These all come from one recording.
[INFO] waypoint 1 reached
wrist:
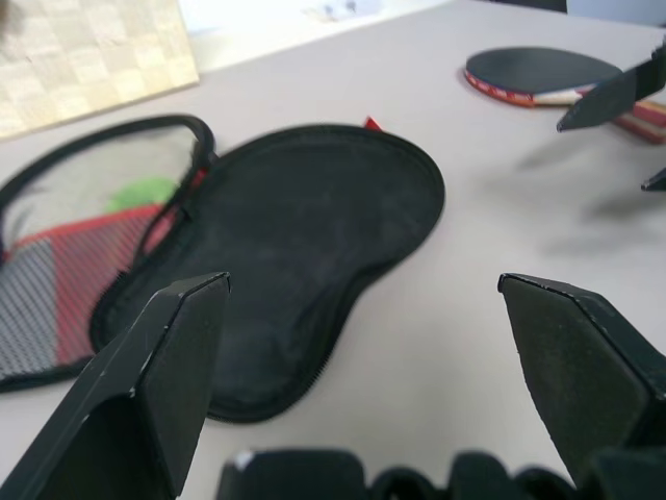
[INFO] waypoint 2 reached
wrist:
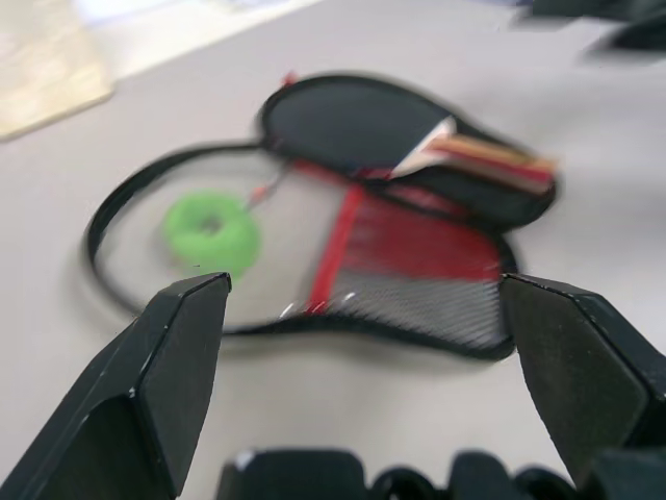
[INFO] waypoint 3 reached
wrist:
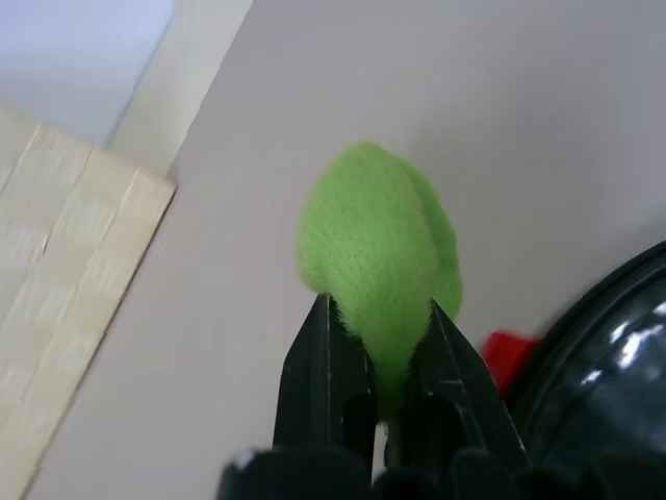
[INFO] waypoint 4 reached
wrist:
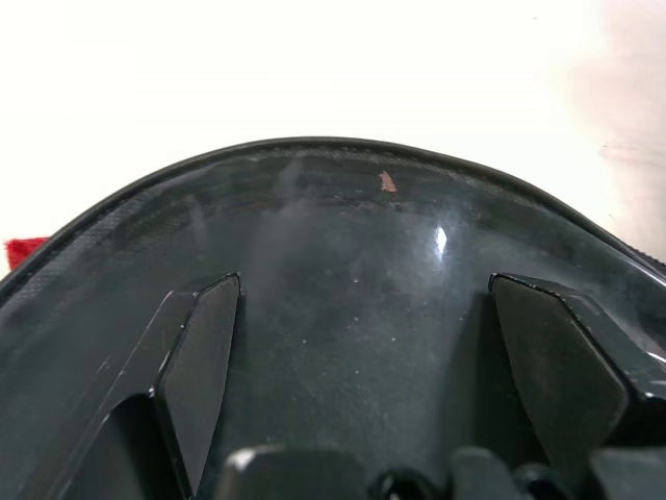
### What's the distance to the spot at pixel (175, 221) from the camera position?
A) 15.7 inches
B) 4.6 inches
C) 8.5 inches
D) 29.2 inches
B

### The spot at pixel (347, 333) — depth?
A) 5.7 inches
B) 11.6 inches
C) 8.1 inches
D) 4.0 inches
D

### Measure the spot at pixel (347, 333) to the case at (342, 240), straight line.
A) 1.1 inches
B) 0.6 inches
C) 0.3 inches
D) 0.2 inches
A

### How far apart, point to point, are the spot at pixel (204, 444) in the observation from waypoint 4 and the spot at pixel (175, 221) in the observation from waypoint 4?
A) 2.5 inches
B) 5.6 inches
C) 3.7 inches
A

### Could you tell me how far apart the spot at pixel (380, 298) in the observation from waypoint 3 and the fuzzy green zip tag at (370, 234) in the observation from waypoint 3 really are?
0.4 inches.

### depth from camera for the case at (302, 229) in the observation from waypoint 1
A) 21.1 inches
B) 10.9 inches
B

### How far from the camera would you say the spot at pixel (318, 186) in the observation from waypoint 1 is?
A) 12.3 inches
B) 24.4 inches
A

